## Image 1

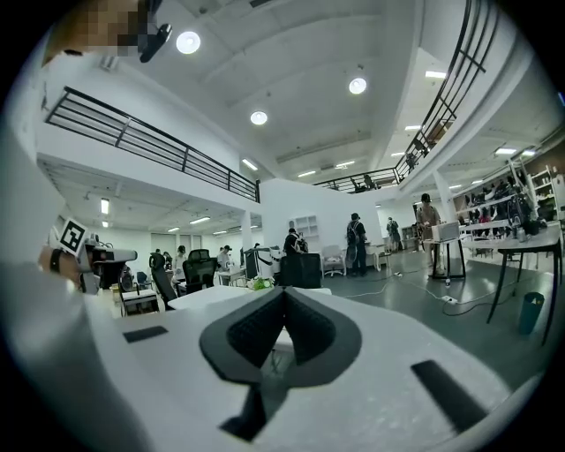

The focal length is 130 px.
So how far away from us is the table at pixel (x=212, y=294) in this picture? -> 0.99 m
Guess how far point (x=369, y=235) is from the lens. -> 3.60 m
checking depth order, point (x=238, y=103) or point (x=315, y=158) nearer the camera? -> Point (x=238, y=103)
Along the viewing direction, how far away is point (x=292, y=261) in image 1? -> 1.55 m
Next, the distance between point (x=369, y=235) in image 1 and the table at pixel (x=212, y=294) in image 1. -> 4.15 m
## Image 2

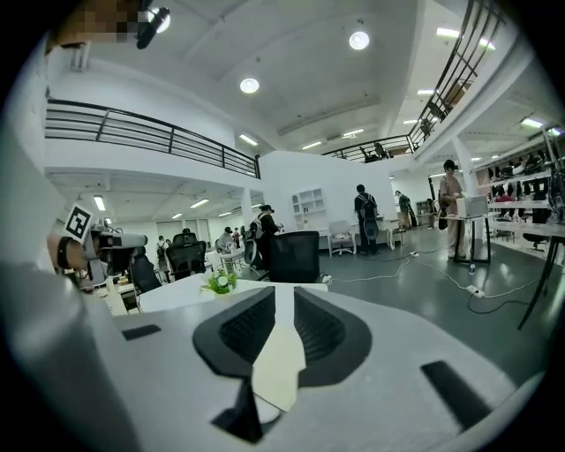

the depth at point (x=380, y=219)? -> 2.77 m
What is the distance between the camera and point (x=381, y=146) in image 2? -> 4.33 m
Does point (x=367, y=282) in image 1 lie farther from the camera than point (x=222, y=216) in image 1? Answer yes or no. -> No
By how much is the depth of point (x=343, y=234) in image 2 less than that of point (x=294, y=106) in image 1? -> 0.81 m
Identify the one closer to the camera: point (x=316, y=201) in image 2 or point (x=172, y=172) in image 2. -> Point (x=172, y=172) in image 2
